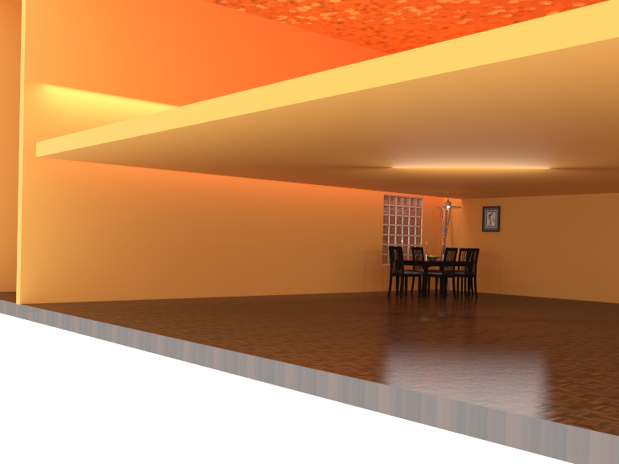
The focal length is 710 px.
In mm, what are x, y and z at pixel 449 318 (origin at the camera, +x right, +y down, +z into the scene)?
(1582, 975, 8078)

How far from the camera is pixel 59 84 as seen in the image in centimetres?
872

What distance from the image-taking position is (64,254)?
875cm

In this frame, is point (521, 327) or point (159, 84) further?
point (159, 84)

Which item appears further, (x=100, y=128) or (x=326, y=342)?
(x=100, y=128)

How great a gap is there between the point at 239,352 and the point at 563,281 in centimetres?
822

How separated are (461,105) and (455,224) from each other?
902cm

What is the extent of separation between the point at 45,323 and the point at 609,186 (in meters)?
7.75

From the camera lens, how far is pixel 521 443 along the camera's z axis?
134 inches

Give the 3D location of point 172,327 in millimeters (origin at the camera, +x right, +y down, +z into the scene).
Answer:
(-1250, 875, 6470)

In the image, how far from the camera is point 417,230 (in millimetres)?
13265

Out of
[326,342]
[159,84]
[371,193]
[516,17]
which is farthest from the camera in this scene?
[371,193]

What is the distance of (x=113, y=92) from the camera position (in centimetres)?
919

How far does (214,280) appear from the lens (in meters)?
10.2

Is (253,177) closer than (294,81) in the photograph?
No

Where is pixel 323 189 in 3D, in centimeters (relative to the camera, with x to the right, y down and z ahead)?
(24, -69, 1167)

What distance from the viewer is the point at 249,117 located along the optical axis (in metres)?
5.25

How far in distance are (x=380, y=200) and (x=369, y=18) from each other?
321cm

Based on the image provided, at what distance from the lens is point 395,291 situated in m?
12.7

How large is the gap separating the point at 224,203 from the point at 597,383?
6891mm

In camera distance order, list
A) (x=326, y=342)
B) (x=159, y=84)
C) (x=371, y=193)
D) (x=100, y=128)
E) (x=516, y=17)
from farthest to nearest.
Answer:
(x=371, y=193) → (x=516, y=17) → (x=159, y=84) → (x=100, y=128) → (x=326, y=342)

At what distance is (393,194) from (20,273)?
6.70 metres

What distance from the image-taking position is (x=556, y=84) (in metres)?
4.02
